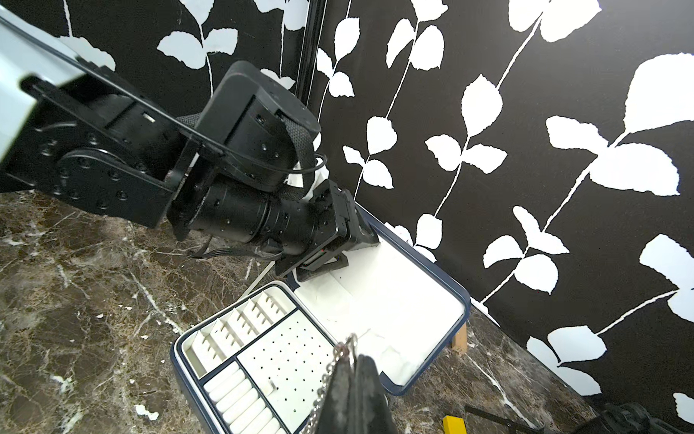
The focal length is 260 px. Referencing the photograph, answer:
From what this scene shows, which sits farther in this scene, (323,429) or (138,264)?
(138,264)

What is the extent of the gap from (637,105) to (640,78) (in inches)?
1.34

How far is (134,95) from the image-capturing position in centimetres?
16.5

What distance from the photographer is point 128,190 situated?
0.482 ft

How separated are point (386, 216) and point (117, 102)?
62.0 centimetres

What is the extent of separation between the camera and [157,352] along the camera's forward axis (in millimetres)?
353

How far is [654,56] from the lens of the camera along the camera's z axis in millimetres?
346

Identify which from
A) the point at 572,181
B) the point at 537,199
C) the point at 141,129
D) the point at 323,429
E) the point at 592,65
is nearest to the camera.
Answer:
the point at 323,429

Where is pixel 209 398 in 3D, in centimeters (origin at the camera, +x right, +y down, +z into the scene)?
(-14.6, 17.9, 27.5)

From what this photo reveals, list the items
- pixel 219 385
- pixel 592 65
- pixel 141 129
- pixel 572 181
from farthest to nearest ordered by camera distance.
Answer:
pixel 572 181
pixel 592 65
pixel 219 385
pixel 141 129

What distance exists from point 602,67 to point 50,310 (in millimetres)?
852

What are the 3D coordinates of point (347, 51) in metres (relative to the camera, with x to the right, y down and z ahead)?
(0.002, -0.405, 0.680)

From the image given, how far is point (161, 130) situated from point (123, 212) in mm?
60

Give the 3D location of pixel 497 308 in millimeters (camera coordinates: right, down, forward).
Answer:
(344, 195, 580)

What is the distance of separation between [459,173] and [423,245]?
19.7 centimetres

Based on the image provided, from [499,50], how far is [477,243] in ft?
1.161

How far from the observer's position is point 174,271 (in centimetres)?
44.7

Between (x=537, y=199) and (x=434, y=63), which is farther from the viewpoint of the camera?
(x=434, y=63)

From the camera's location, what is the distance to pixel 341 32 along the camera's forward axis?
677mm

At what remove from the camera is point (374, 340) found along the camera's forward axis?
1.121ft

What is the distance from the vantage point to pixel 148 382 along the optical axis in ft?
1.073

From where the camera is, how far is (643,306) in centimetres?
41.7

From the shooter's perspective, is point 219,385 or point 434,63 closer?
point 219,385
